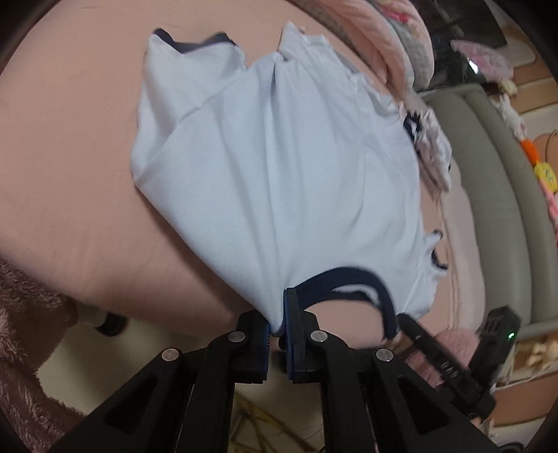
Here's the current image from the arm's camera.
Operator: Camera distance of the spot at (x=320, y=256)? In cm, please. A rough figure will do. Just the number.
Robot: 16
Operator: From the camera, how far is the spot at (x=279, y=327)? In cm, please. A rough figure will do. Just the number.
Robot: 10
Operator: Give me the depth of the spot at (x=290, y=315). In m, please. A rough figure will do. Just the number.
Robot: 0.10
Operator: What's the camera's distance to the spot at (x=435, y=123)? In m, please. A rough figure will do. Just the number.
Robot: 0.38
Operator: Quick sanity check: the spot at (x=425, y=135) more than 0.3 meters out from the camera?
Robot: yes
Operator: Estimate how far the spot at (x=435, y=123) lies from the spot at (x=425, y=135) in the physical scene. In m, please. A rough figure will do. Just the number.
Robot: 0.06
